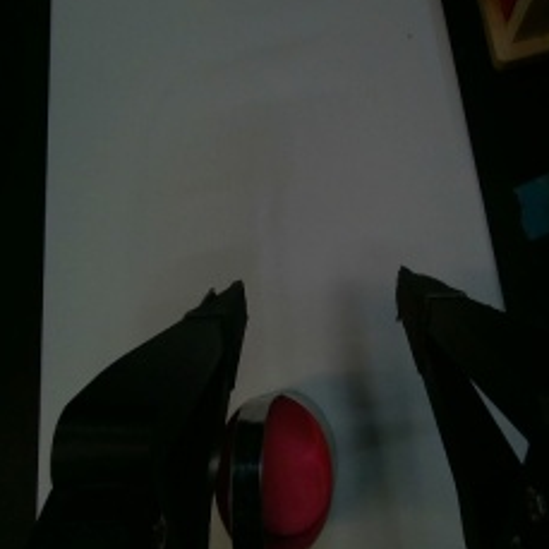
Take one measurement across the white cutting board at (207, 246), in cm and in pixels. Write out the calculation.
Real span ≈ 25.3 cm
Edge pixels: (46, 242), (489, 254)
Apparent span = √((489 − 46)² + (254 − 242)²) = 443 px
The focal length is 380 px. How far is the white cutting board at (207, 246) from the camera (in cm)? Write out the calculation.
Depth = focal length × real span ÷ apparent span = 380 × 25.3 ÷ 443 = 21.7 cm
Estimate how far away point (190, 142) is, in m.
0.223
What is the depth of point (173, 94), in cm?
23.2
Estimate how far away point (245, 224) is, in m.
0.208
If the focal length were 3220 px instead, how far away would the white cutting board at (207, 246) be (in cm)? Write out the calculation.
Depth = focal length × real span ÷ apparent span = 3220 × 25.3 ÷ 443 = 183.9 cm
